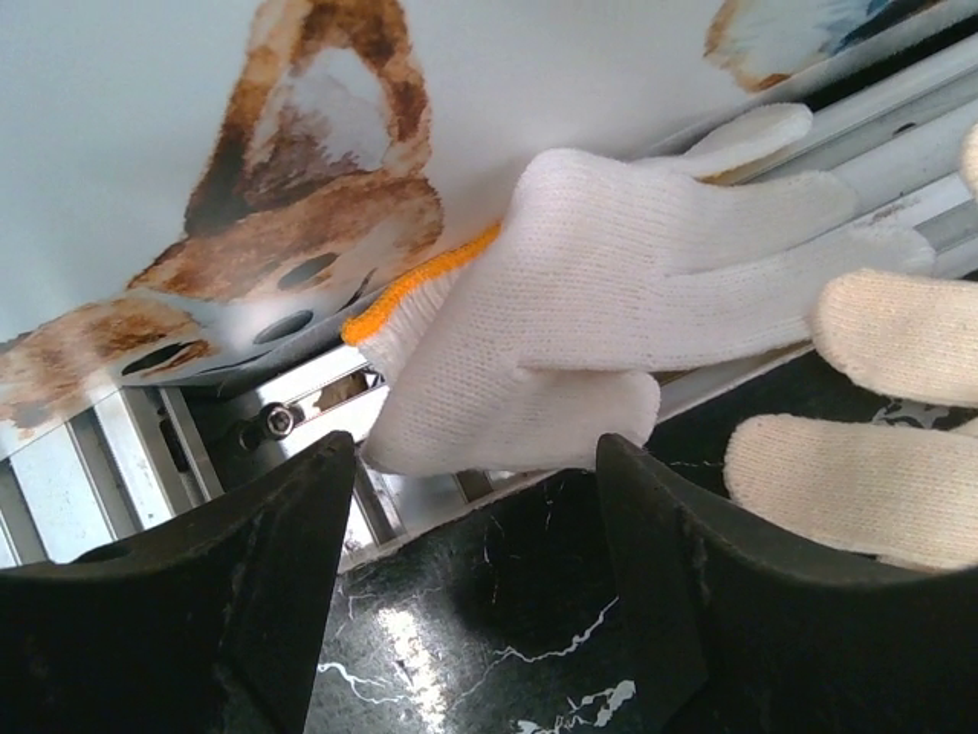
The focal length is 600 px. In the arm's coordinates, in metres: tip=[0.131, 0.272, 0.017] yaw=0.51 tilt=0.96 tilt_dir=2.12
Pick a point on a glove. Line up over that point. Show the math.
Glove: at (622, 271)
Spot straight below the gripper: (474, 447)
Offset right in the picture ~ 0.037 m
Offset up in the picture ~ 0.044 m
Picture right, in the arm's axes = (cos(yaw), sin(yaw)) = (cos(0.51), sin(0.51)) = (0.873, 0.488)
Picture up, in the arm's axes = (-sin(yaw), cos(yaw)) = (-0.488, 0.873)
Move = offset right * picture right + offset up * picture up = 0.037 * (0.873, 0.488) + 0.044 * (-0.488, 0.873) = (0.011, 0.056) m
New position = tip + move = (0.131, 0.272) + (0.011, 0.056) = (0.142, 0.328) m
Distance to move = sqrt(0.011**2 + 0.056**2) = 0.057 m
Already lined up (within 0.02 m)? 0.057 >= 0.02, so no
